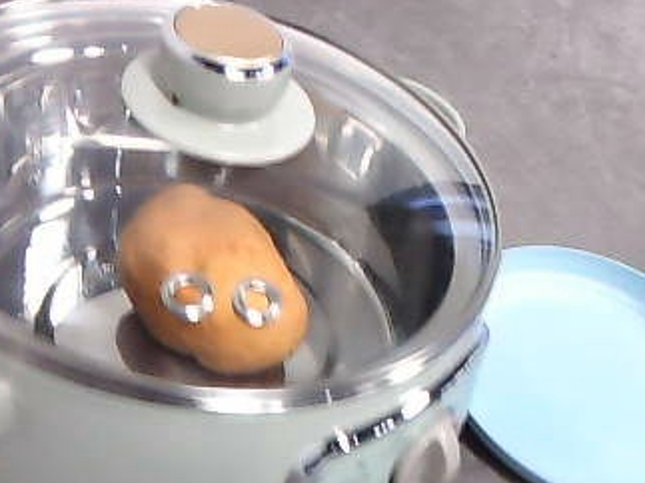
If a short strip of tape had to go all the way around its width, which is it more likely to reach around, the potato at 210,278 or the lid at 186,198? The potato.
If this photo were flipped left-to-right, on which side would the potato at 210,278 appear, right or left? Right.
